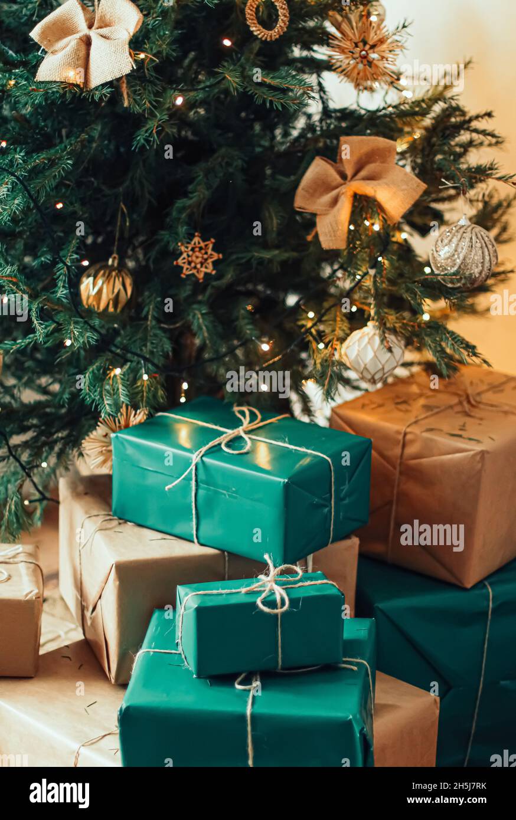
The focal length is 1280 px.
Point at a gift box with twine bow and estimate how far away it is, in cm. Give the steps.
Position in the image: (242, 479)
Edge pixels: (114, 464), (368, 494)
Span in pixels = √((368 - 114)² + (494 - 464)²) = 256 px
Real span ≈ 27.4 cm
Depth = focal length · real span / span in pixels = 1280 · 27.4 / 256 = 137.0 cm
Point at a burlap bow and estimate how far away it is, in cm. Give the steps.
Position in the image: (353, 180)
Edge pixels: (297, 209), (398, 166)
Span in pixels = √((398 - 297)² + (209 - 166)²) = 110 px
Real span ≈ 12.6 cm
Depth = focal length · real span / span in pixels = 1280 · 12.6 / 110 = 146.6 cm
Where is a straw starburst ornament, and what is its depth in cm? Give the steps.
Position in the image: (364, 50)
Edge pixels: (336, 12), (391, 84)
Span in pixels = √((391 - 336)² + (84 - 12)²) = 91 px
Real span ≈ 10.6 cm
Depth = focal length · real span / span in pixels = 1280 · 10.6 / 91 = 149.1 cm
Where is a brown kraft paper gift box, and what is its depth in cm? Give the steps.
Position in the image: (145, 571)
Edge pixels: (59, 569), (354, 576)
Span in pixels = √((354 - 59)² + (576 - 569)²) = 295 px
Real span ≈ 31.7 cm
Depth = focal length · real span / span in pixels = 1280 · 31.7 / 295 = 137.5 cm
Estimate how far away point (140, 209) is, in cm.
152.4
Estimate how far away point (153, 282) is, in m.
1.53
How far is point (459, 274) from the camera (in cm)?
145.4
